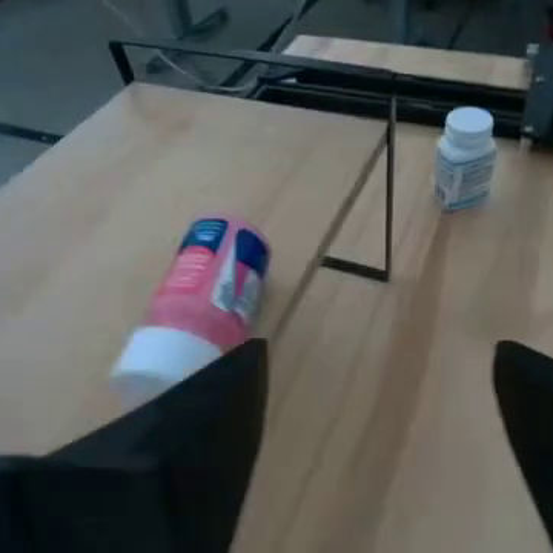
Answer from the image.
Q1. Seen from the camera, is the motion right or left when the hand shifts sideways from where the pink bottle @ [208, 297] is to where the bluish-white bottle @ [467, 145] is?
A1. Right

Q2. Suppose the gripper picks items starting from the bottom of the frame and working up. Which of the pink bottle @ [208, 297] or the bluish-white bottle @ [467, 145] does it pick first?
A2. The pink bottle

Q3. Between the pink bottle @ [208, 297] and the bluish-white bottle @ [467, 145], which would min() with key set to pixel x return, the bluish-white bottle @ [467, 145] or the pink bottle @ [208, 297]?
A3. The pink bottle

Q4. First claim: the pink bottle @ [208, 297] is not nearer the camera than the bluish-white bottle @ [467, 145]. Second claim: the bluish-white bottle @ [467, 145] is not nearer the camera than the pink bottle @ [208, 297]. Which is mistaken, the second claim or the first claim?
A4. The first claim

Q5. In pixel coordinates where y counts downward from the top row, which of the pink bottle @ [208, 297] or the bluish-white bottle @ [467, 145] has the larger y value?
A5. The pink bottle

